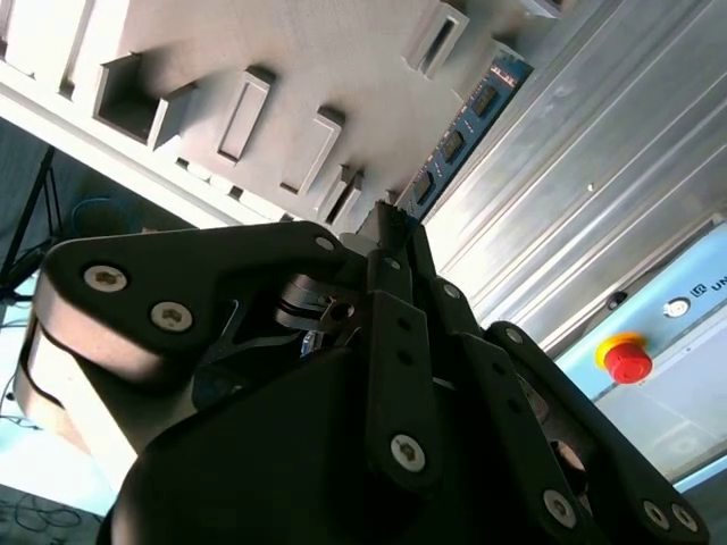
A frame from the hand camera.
[INFO] camera-to-red push button at (627, 362) distance: 31 cm
[INFO] the red push button at (627, 362) span across: 3 cm
[INFO] distance from the red push button at (627, 362) to the tray at (228, 44): 33 cm
[INFO] the tray at (228, 44) camera range: 25 cm
